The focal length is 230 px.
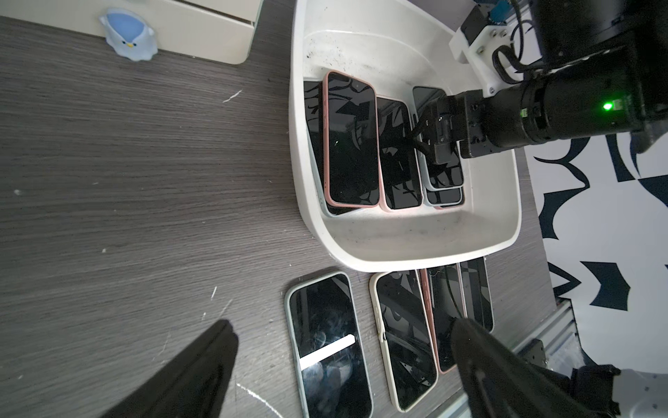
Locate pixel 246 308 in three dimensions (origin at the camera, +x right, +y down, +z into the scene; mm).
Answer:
(-84, 90, 210)

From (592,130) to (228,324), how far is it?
0.272m

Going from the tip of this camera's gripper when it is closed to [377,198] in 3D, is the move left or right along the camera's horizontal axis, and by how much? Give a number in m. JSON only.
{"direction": "right", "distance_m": 0.046}

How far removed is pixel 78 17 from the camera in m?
0.166

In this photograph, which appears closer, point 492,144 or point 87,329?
point 87,329

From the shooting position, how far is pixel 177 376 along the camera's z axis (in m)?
0.064

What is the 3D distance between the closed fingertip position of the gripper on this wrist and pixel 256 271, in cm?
14.7

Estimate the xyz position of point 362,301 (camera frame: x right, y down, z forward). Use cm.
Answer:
(2.8, 11.0, 27.8)

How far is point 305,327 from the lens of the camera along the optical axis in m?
0.230

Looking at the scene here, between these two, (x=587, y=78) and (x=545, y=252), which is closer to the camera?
(x=587, y=78)

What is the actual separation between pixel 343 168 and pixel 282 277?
0.126m

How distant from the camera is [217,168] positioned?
0.704 feet

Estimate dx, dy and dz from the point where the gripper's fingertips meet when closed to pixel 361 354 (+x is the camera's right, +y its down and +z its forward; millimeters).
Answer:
(24, 106, 161)

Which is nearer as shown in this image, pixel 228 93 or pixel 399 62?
pixel 228 93

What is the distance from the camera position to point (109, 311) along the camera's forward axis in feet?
0.542

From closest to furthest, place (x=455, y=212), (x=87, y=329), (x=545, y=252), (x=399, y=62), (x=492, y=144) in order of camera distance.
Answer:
(x=87, y=329) < (x=492, y=144) < (x=399, y=62) < (x=455, y=212) < (x=545, y=252)

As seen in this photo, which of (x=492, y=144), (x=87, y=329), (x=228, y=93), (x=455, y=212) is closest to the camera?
(x=87, y=329)

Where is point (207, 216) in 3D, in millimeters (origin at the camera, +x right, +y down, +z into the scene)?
(-116, 12, 205)

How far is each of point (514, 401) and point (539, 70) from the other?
0.249 meters

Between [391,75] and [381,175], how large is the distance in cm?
15.7

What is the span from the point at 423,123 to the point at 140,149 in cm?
28.0

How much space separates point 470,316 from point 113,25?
0.498 meters

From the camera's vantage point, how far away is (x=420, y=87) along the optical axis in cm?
34.7

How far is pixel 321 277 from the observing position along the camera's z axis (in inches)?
9.67

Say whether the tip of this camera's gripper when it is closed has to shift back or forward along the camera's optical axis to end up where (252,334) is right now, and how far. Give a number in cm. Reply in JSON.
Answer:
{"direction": "forward", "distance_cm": 11.4}

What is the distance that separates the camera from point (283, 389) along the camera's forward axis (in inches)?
8.51

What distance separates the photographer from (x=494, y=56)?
0.782 ft
